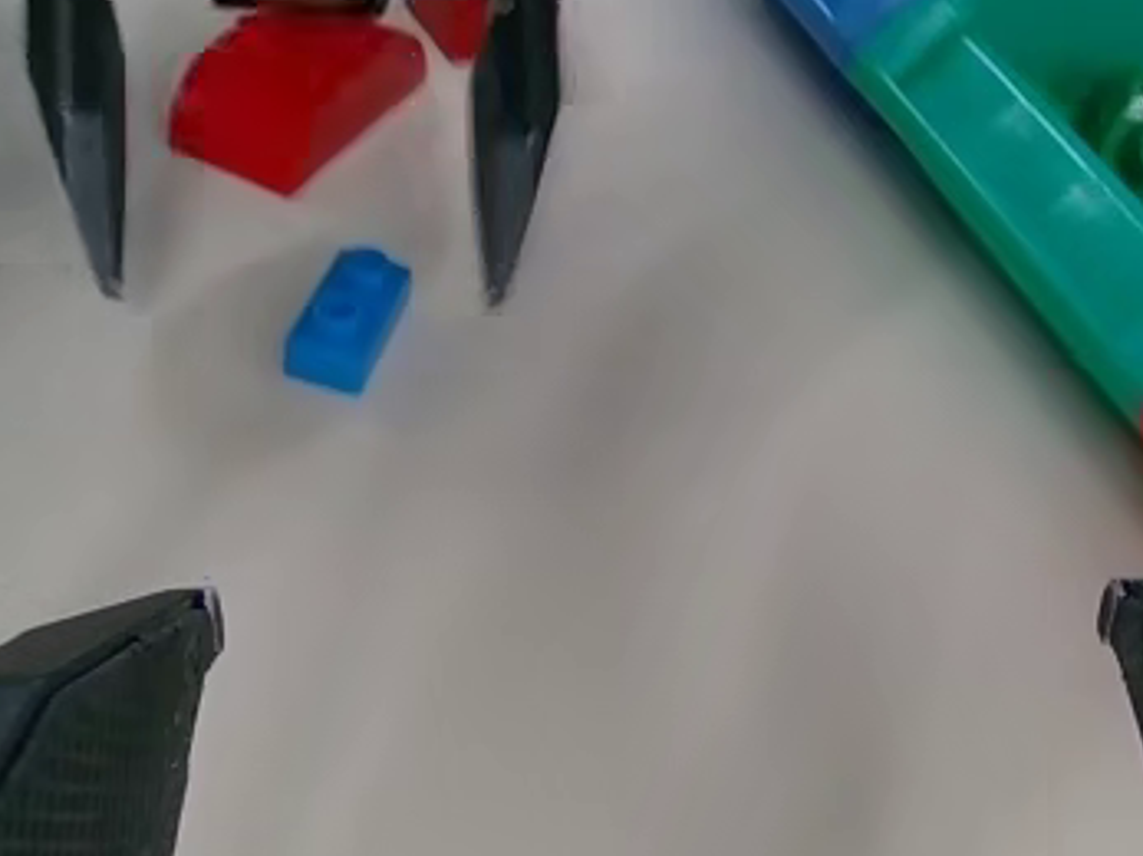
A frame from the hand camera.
[request] Is the red block at (291, 83) too wide for fingers limited to a 8 centimeters opening?
A. Yes
B. No
[reply] B. No
[request] in this photo, which way does the green bin at (979, 67) have to slide to end up at the red block at (291, 83): right or left?
A. right
B. left
[reply] B. left
